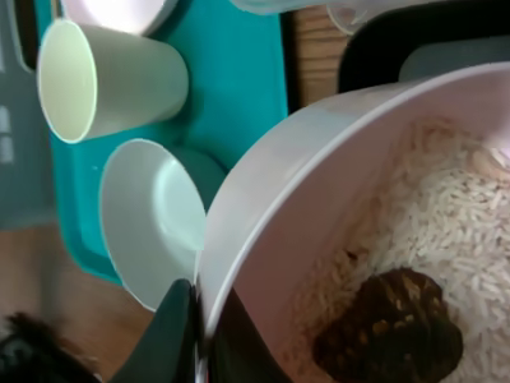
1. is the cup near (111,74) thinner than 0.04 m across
nope
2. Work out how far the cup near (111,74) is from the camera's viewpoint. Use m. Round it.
0.24
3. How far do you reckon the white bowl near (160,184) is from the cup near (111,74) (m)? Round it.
0.11
